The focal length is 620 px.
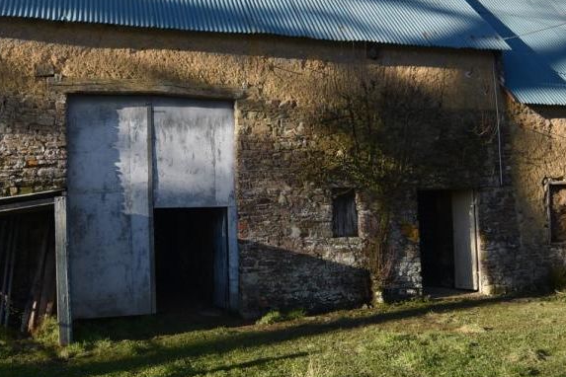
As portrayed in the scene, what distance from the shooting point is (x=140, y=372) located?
23.4ft

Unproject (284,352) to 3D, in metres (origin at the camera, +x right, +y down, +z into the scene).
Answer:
(0.03, 2.07, 7.89)

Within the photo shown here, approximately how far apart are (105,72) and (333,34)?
4.07m

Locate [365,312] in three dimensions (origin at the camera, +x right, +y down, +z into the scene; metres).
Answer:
(1.42, 2.12, 10.73)

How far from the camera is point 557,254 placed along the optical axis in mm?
12488

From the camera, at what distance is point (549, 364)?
6.64 meters

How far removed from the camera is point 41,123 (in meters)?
9.68

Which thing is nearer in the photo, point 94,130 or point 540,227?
point 94,130

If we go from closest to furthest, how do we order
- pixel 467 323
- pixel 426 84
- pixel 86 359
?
pixel 86 359
pixel 467 323
pixel 426 84

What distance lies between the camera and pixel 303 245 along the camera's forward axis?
10.9m

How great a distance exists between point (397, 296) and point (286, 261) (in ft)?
7.43

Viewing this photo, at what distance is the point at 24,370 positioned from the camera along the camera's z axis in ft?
24.0

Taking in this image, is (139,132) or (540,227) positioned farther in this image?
(540,227)

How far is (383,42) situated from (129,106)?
472cm

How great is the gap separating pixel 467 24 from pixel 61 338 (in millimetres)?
9571

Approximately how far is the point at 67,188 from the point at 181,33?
10.4 ft

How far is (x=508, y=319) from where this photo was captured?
968cm

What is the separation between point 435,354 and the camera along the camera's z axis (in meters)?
7.23

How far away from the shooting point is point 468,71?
12.2 m

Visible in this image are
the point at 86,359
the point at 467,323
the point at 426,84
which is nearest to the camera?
the point at 86,359

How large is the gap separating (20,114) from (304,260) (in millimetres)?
5185

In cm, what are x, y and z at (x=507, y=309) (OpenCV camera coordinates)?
(380, 204, 1060)

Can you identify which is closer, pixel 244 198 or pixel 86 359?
pixel 86 359
